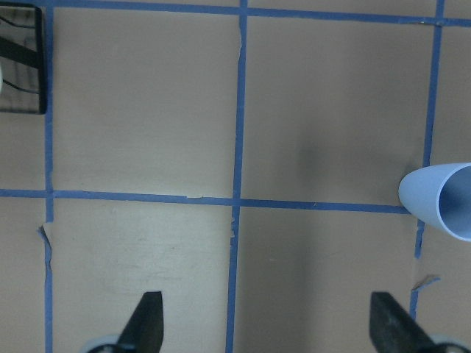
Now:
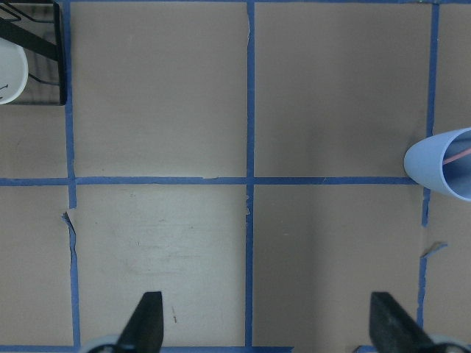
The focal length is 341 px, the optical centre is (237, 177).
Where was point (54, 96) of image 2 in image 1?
[33, 105]
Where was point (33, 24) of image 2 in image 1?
[13, 29]
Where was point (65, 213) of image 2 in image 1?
[41, 227]
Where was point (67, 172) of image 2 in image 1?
[44, 184]
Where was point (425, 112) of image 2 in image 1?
[423, 138]
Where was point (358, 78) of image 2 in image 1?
[355, 100]
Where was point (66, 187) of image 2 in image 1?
[43, 199]
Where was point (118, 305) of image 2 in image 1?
[93, 325]
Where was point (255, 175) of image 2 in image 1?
[242, 196]
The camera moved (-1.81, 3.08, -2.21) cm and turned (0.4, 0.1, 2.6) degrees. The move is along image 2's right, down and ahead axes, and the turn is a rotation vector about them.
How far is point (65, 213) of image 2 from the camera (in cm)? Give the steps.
Same point in image 1: (41, 227)
Lens distortion: small
Without the rotation = (41, 227) rotated by (-0.4, -0.1, -2.6) degrees = (43, 238)
Shift in y = 238 - 213 = 25 px
Pixels from centre = 238 - 177 = 61 px
Depth = (focal length × move down - pixels from centre × move ahead) / shift = (341 × 3.08 - 61 × (-2.21)) / 25 = (1050.28 - (-134.81)) / 25 = 1185.09 / 25 = 47.4 cm
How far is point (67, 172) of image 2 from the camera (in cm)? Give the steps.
Same point in image 1: (44, 184)
Lens distortion: small
Without the rotation = (44, 184) rotated by (-0.4, -0.1, -2.6) degrees = (44, 195)
Shift in x = 44 - 67 = -23 px
Pixels from centre = 44 - 237 = -193 px
Depth = (focal length × move right - pixels from centre × move ahead) / shift = (341 × (-1.81) - (-193) × (-2.21)) / (-23) = (-617.21 - 426.53) / (-23) = -1043.74 / (-23) = 45.4 cm
